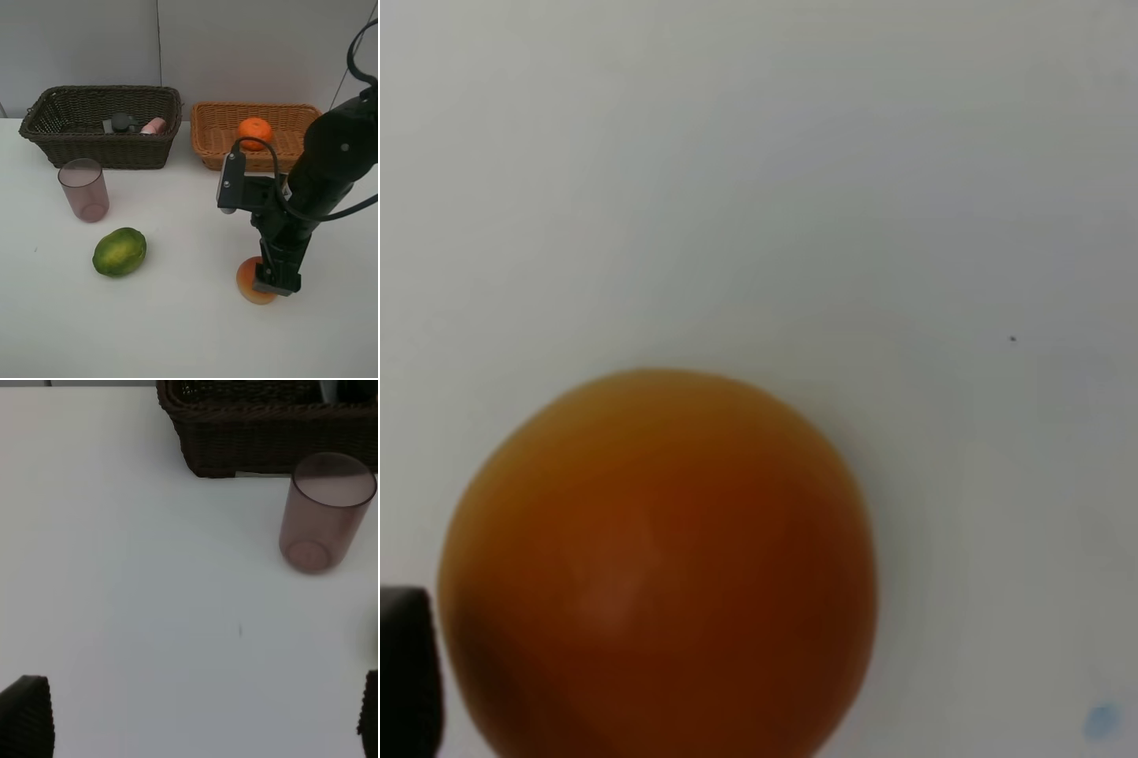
Operator: how much further back is the spot at (510, 346) compared to the spot at (503, 574)
Use metres. Number only.
Robot: 0.042
Operator: The red-orange fruit at (658, 559) closer than 0.2 metres to the lens?
Robot: yes
Operator: Depth of the spot at (788, 288) from the viewer? Use metres. Number only.
Robot: 0.165
